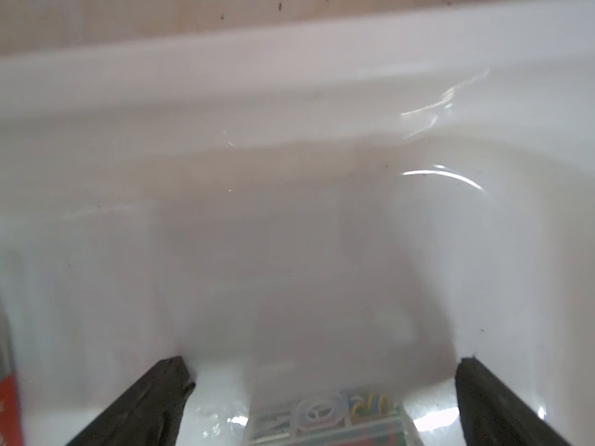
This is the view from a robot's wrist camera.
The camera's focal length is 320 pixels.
How far to the left or right of where the gripper is pointing is the white low-walled plastic storage box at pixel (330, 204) (inches)? Use a full sentence. Answer: The off-center distance of the white low-walled plastic storage box from the gripper centerline is 0.2 inches to the right.
Measured only along the gripper's pointing direction, how far away from the fingertips is the white low-walled plastic storage box (inches)? Use a full sentence. Answer: Along where the gripper points, the separation between its tips and the white low-walled plastic storage box is 0.8 inches.
